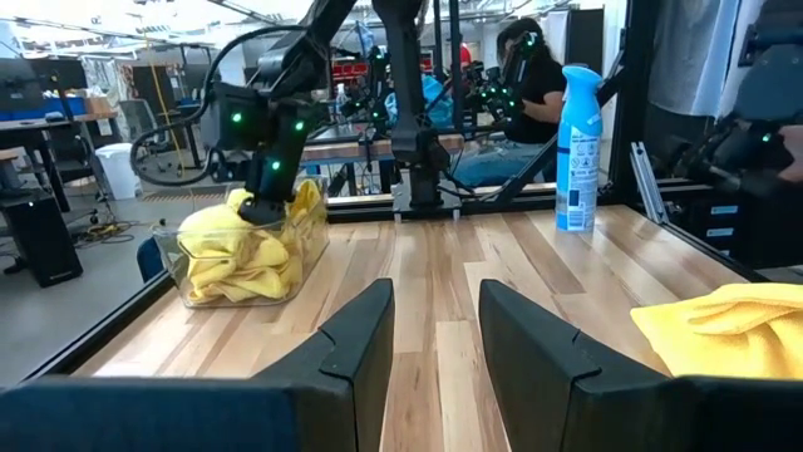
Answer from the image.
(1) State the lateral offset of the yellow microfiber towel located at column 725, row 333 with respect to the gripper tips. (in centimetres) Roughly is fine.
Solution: right 24 cm
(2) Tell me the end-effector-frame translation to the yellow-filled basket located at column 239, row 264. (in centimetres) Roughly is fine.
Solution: left 21 cm; down 15 cm; forward 35 cm
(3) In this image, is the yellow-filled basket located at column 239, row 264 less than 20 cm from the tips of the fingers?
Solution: no
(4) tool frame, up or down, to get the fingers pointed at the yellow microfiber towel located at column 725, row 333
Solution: down
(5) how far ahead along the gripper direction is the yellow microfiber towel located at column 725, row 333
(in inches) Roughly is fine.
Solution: 7 in
